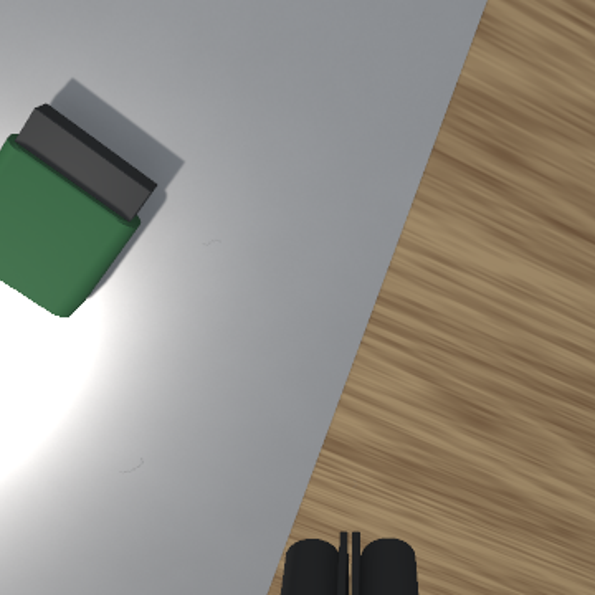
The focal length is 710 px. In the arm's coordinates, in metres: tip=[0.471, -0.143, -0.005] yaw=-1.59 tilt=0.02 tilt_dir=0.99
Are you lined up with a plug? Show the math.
Plug: at (52, 212)
Where the gripper would land: (362, 331)
Error right in the image ≈ -0.076 m
Error up in the image ≈ 0.039 m
Image right, in the arm's axes = (cos(yaw), sin(yaw)) = (cos(-1.59), sin(-1.59)) = (-0.019, -1.000)
Image up, in the arm's axes = (-sin(yaw), cos(yaw)) = (1.000, -0.019)
Move = error right × image right + error up × image up = -0.076 × (-0.019, -1.000) + 0.039 × (1.000, -0.019) = (0.040, 0.075) m
Goal = tip + move = (0.471, -0.143) + (0.040, 0.075) = (0.511, -0.068) m
Length of the move = √(0.040² + 0.075²) = 0.085 m
Lined up (within 0.02 m)? 0.085 ≥ 0.02, so no
